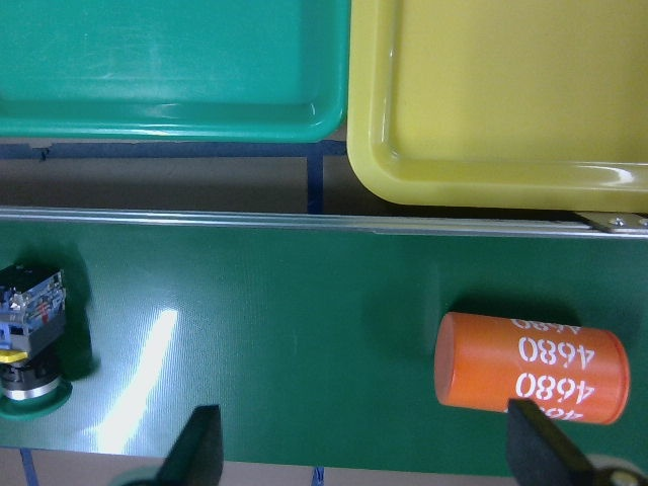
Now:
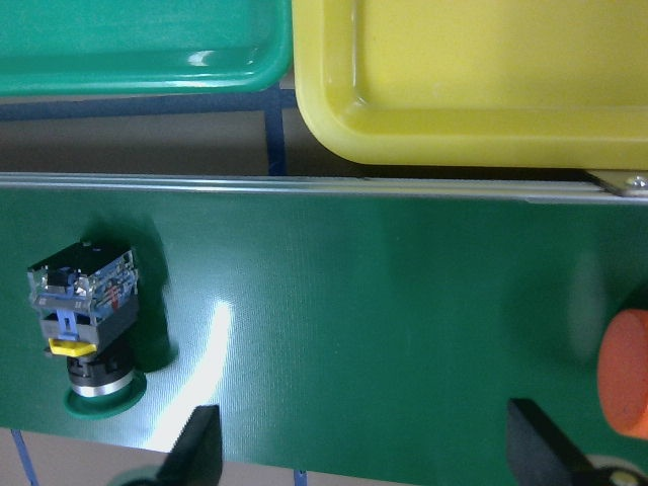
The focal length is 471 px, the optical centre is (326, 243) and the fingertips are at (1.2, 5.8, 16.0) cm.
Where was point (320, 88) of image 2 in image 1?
[367, 141]
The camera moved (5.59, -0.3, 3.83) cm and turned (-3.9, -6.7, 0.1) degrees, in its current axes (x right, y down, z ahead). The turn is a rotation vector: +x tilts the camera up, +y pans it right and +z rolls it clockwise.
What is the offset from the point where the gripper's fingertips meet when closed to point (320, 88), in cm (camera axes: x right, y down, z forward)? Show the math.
Match in image 1: (367, 141)
Lens distortion: small
Without the rotation = (367, 141) rotated by (3.9, 6.7, -0.1) degrees = (424, 105)
Parallax in x = 424 - 320 = 104 px
Pixels from centre = 424 - 326 = 98 px
Depth = (focal length * move right - pixels from centre * move ahead) / parallax = (471 * 5.59 - 98 * 3.83) / 104 = (2632.89 - 375.34) / 104 = 2257.55 / 104 = 21.7 cm
Right of the camera = (x - centre x) * depth / focal length = (320 - 326) * 21.7 / 471 = -0.3 cm
Down from the camera = (y - centre y) * depth / focal length = (88 - 243) * 21.7 / 471 = -7.1 cm
Offset = (right, down, depth) - fingertips = (-0.3, -7.1, 21.7) - (1.2, 5.8, 16.0) = (-1.5, -12.9, 5.7) cm
Is that point where the fingertips would close? no
